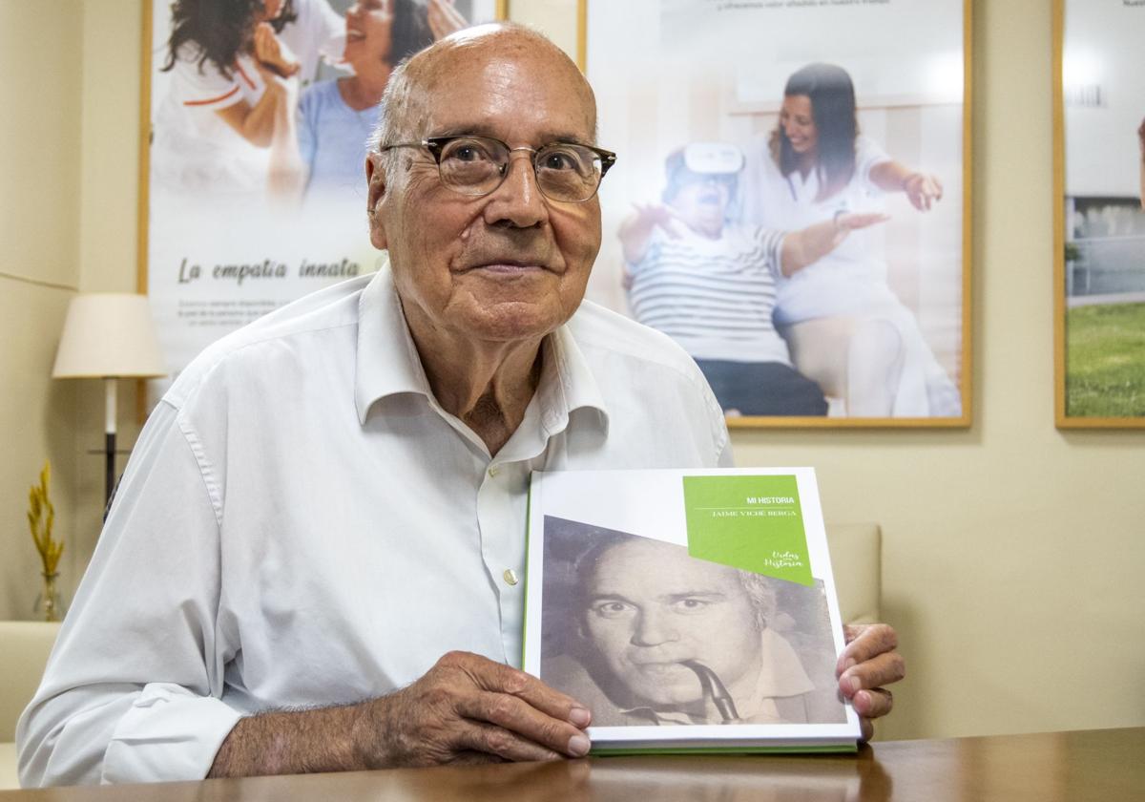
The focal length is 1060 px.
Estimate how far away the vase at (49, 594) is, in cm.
329.3
